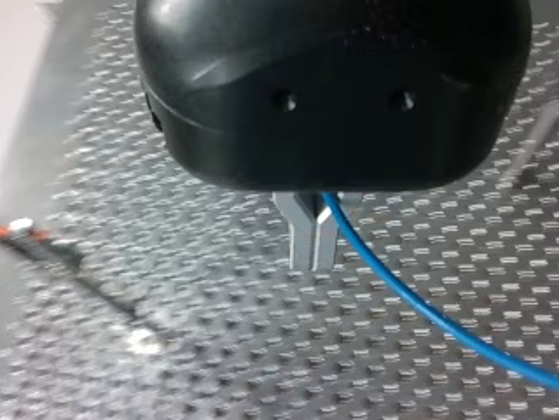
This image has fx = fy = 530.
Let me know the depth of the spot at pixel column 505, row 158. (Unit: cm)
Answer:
Approximately 41.7 centimetres
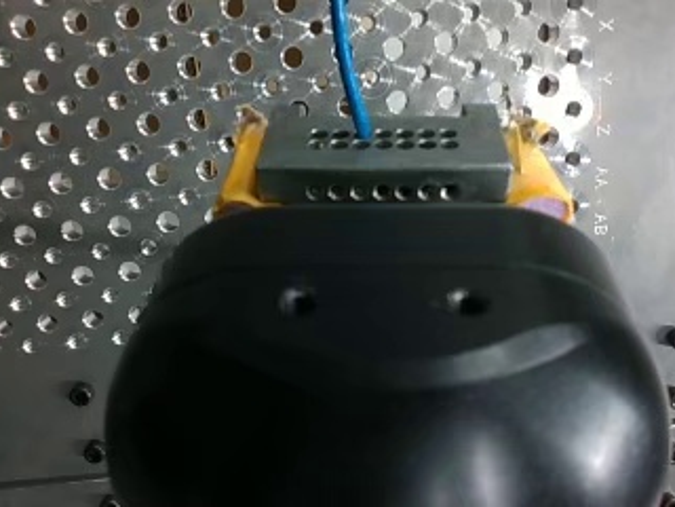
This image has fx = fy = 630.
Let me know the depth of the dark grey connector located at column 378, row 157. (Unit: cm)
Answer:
Approximately 12.1 centimetres
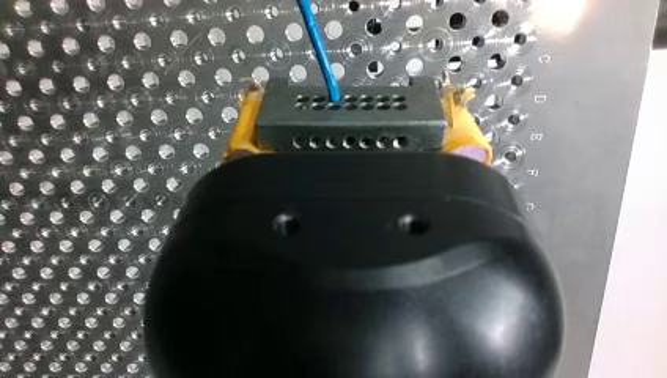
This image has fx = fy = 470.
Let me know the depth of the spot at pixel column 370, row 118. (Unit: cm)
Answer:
Approximately 11.8 centimetres
